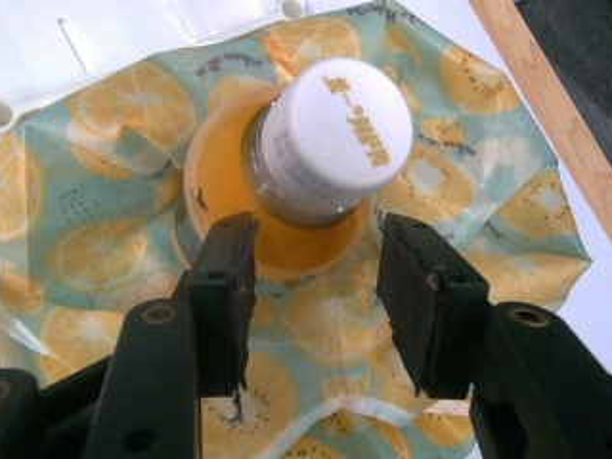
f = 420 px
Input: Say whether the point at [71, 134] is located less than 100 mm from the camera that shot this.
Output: no
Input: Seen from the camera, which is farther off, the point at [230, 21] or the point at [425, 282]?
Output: the point at [230, 21]
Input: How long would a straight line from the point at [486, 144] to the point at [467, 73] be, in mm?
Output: 39 mm
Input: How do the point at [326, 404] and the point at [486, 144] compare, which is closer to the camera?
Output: the point at [326, 404]
